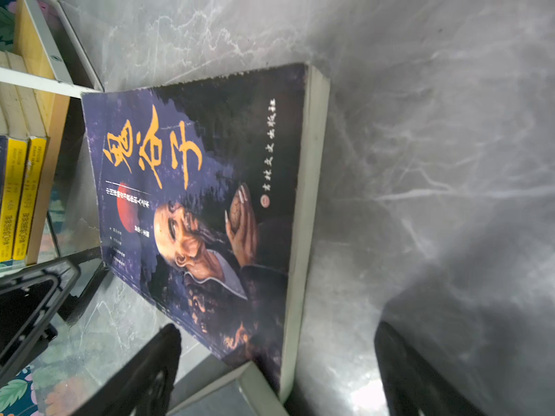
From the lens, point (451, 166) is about 8.2 cm away.
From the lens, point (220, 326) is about 13.9 cm away.
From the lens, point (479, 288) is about 8.0 cm away.
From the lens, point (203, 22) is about 14.7 cm away.
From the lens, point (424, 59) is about 8.4 cm away.
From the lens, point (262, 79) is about 9.7 cm away.
